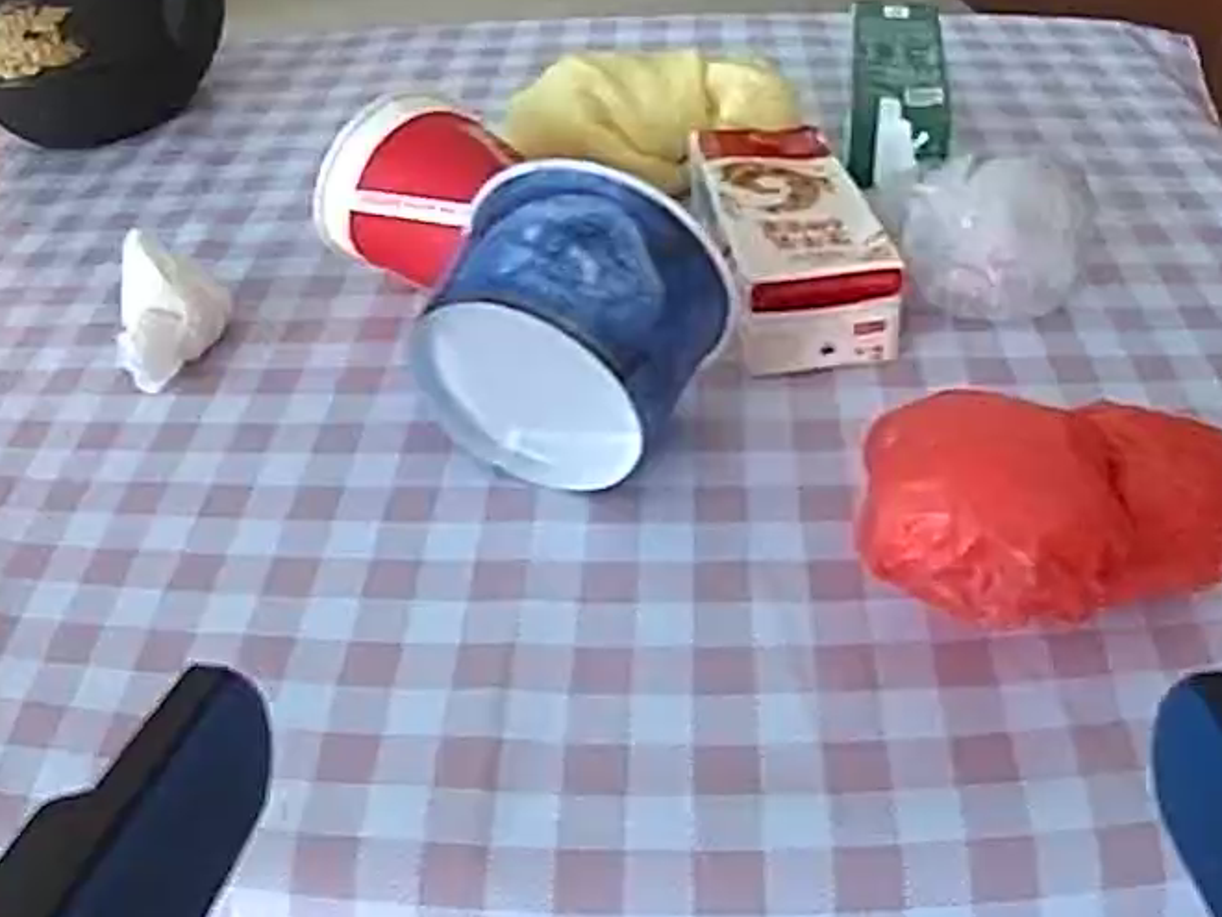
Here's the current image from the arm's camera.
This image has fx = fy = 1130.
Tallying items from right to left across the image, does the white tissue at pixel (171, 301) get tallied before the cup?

No

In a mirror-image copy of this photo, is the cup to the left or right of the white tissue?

Left

